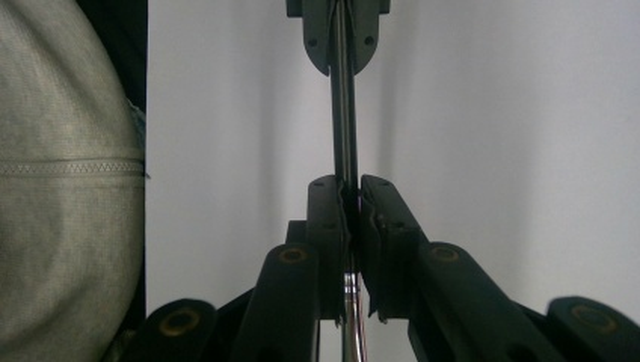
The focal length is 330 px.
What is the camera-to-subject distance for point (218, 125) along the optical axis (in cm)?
18.8

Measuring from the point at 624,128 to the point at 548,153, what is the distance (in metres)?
0.042

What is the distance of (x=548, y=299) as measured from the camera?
189mm

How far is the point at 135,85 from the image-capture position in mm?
276

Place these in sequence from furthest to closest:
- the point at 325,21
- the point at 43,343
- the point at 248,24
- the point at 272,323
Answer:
the point at 43,343
the point at 248,24
the point at 325,21
the point at 272,323

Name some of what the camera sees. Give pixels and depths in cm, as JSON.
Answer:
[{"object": "rod", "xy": [343, 113], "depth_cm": 8.7}]

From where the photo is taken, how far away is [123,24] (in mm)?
274

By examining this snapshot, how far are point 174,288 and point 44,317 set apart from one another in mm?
91

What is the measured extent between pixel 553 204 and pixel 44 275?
0.313 metres

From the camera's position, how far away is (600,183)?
0.598 feet

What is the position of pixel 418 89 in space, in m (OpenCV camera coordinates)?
(0.055, -0.051, 0.182)

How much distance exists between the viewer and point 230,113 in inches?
7.37

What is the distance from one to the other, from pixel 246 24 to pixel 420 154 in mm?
121

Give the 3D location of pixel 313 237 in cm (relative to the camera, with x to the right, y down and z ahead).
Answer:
(-0.1, 1.2, 7.2)

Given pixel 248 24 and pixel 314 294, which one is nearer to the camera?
pixel 314 294

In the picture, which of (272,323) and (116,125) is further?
(116,125)

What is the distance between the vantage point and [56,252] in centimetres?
21.2

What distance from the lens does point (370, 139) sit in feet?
0.607
